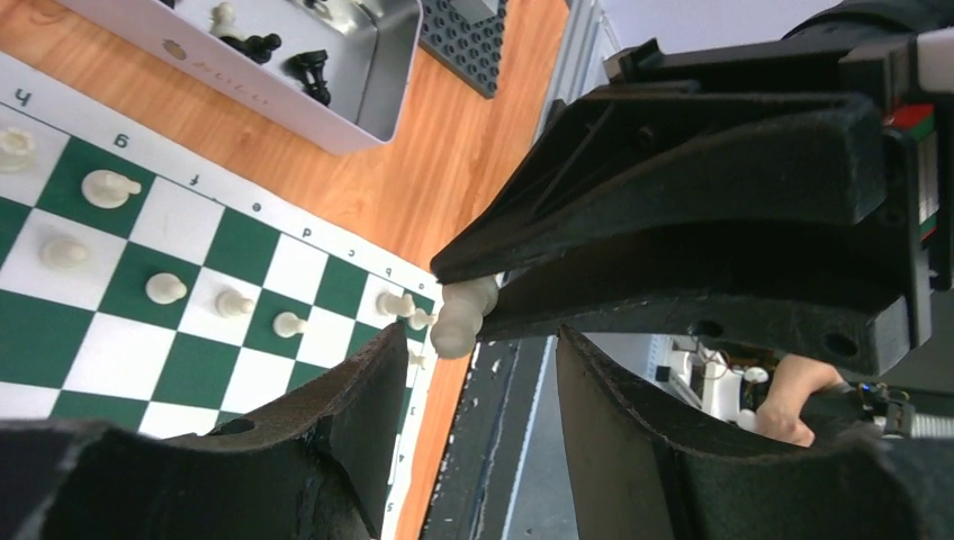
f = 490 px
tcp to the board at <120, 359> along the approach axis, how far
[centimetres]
3.6 cm.

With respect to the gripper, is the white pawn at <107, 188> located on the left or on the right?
Left.

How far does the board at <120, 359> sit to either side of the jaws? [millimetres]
Left 179 mm.

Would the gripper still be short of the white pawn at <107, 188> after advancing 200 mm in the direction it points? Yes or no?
No.

